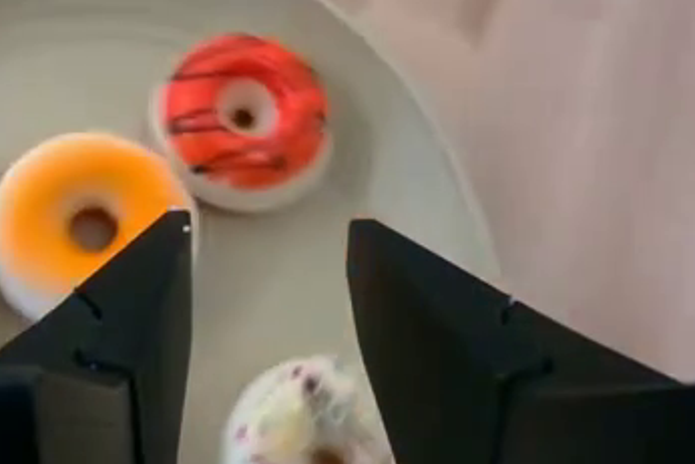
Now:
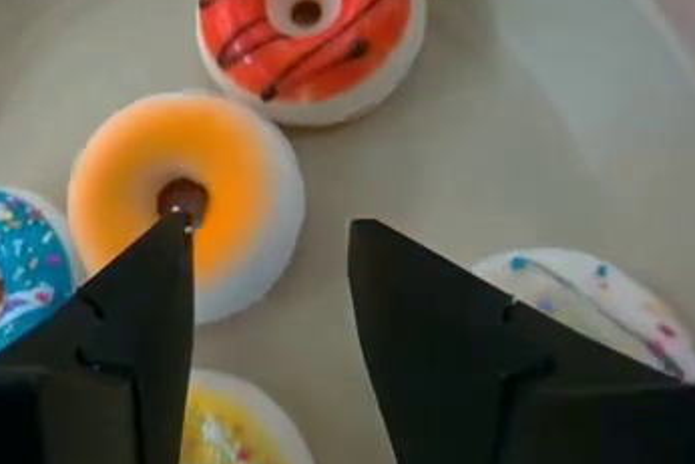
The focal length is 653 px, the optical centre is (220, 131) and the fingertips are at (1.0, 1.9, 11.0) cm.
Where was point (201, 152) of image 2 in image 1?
[123, 193]
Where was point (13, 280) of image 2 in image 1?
out of view
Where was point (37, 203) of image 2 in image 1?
out of view
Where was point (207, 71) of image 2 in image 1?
[151, 131]
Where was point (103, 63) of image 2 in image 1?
[47, 88]
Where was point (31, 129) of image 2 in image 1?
out of view
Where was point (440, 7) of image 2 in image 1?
[339, 156]
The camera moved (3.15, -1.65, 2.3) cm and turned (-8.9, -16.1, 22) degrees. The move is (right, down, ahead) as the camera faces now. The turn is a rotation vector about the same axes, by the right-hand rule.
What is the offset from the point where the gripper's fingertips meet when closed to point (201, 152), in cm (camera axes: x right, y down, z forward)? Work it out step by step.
Match in image 1: (123, 193)
Lens distortion: small
Corrected for the turn = (123, 193) rotated by (8.9, 16.1, -22) degrees = (314, 90)
Shift in x = 314 - 201 = 113 px
Pixels from centre = 314 - 220 = 94 px
Depth = (focal length * move right - pixels from centre * move ahead) / shift = (653 * 3.15 - 94 * 2.3) / 113 = (2056.95 - 216.2) / 113 = 1840.75 / 113 = 16.3 cm
Right of the camera = (x - centre x) * depth / focal length = (201 - 220) * 16.3 / 653 = -0.5 cm
Down from the camera = (y - centre y) * depth / focal length = (152 - 131) * 16.3 / 653 = 0.5 cm
From the fingertips = (right, down, depth) - fingertips = (-0.5, 0.5, 16.3) - (1.0, 1.9, 11.0) = (-1.5, -1.4, 5.3) cm
Is that point where the fingertips would close? no
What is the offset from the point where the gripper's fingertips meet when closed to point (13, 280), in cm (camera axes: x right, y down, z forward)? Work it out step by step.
Match in image 1: out of view, so can't triangulate
Estimated depth ~ 15.7 cm
Right of the camera = (x - centre x) * depth / focal length = (13 - 220) * 15.7 / 653 = -5.0 cm
Down from the camera = (y - centre y) * depth / focal length = (280 - 131) * 15.7 / 653 = 3.6 cm
From the fingertips = (right, down, depth) - fingertips = (-5.0, 3.6, 15.7) - (1.0, 1.9, 11.0) = (-6.0, 1.7, 4.7) cm
Is that point where the fingertips would close? no
